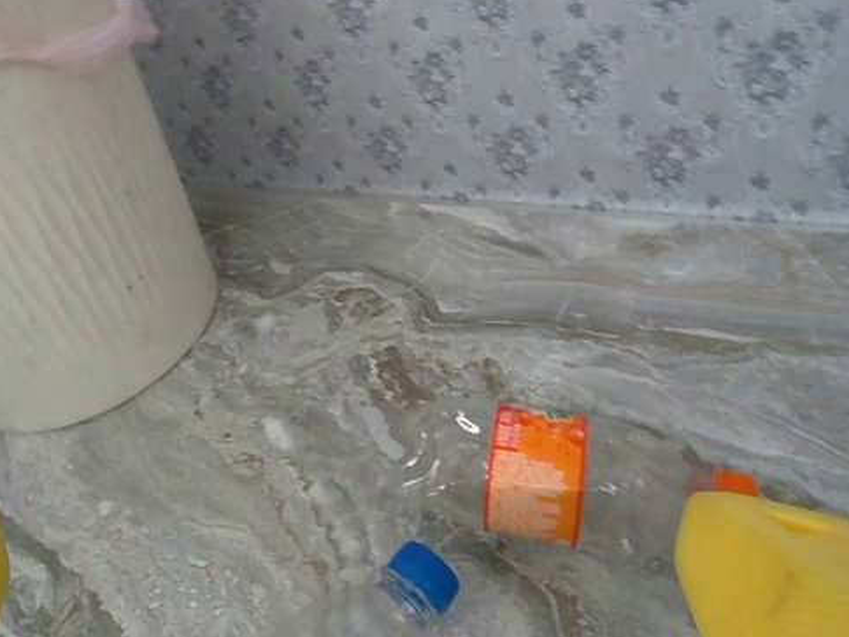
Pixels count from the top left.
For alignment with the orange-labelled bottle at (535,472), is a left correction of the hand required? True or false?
false
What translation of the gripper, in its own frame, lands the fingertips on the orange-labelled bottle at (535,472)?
right by 88 mm, down by 135 mm and forward by 164 mm
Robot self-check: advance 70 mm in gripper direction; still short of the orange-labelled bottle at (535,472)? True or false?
true
